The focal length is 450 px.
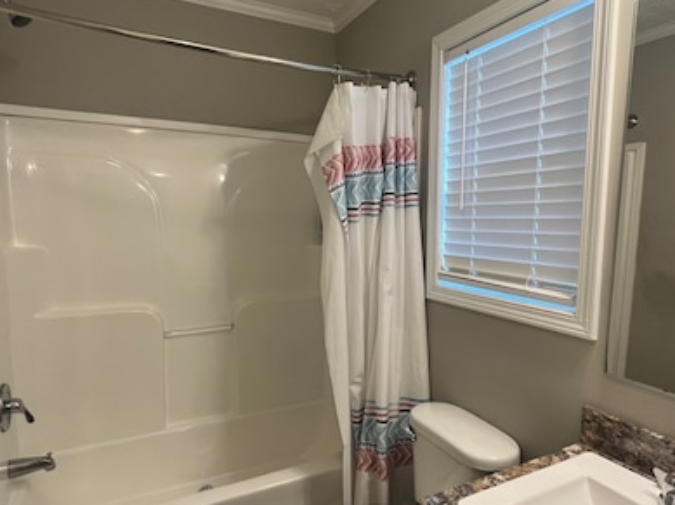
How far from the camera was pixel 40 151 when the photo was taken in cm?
203

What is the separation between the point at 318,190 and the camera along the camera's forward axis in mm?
1725

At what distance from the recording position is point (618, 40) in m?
1.10

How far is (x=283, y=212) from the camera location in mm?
2498

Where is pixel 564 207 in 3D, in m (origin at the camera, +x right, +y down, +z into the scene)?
(0.65, -0.12, 1.25)

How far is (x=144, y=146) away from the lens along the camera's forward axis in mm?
2198

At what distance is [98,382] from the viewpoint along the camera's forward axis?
2.11 m

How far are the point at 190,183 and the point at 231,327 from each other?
775 millimetres

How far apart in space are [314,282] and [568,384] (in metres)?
1.59

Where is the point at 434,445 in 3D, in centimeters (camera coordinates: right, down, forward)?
(32, 64, 144)

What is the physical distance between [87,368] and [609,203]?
7.20 feet

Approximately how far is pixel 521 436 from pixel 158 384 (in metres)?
1.70

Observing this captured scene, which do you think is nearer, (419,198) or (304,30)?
(419,198)

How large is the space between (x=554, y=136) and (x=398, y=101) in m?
0.63

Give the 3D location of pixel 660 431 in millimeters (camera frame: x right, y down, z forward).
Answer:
(765, 425, 1012)

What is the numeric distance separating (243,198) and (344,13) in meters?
1.07

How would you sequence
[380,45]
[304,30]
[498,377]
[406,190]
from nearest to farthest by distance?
1. [498,377]
2. [406,190]
3. [380,45]
4. [304,30]

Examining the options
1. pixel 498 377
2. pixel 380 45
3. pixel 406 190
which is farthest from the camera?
pixel 380 45

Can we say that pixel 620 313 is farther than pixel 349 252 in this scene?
No

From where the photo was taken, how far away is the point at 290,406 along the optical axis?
2.51m

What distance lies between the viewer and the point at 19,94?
1.99m

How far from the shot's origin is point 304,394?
8.39ft
